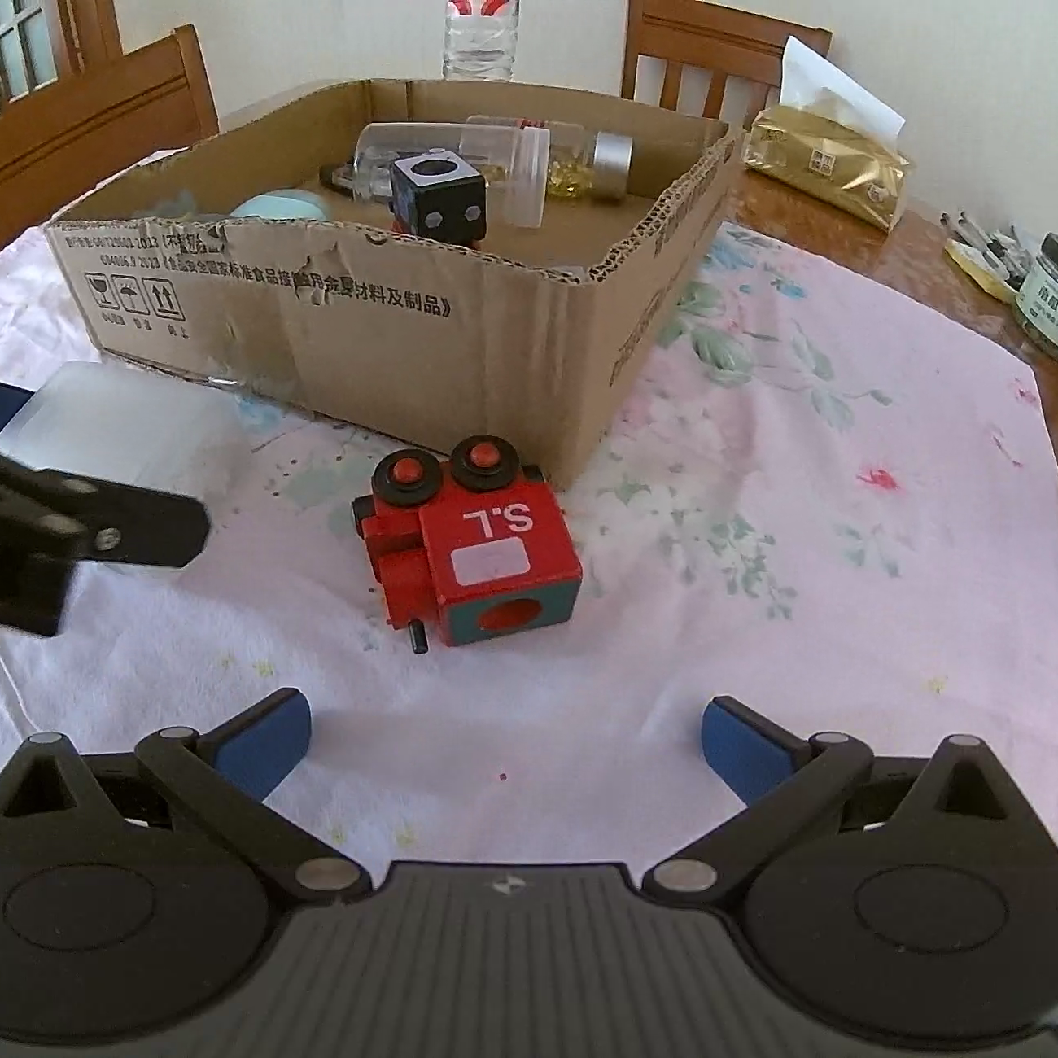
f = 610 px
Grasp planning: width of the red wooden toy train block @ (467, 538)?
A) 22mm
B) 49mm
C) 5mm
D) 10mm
B
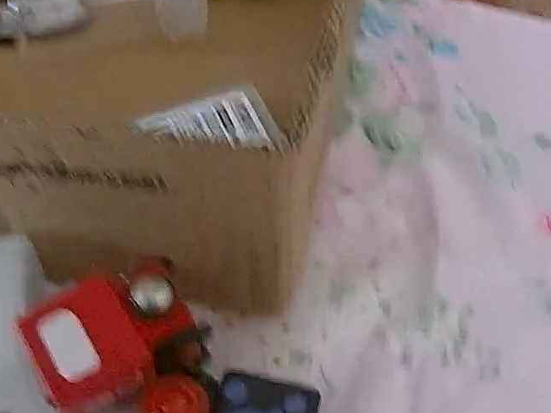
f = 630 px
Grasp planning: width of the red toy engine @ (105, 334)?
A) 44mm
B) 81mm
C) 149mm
A
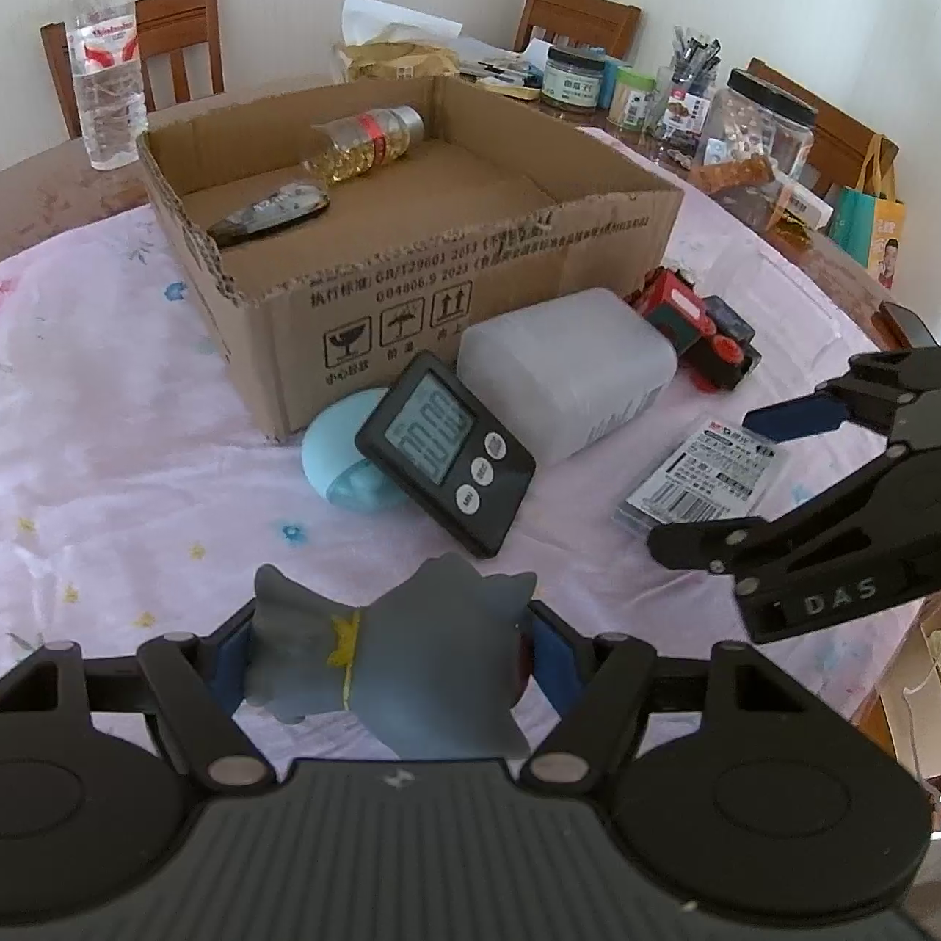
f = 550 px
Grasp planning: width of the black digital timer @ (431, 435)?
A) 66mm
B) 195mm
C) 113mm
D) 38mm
A
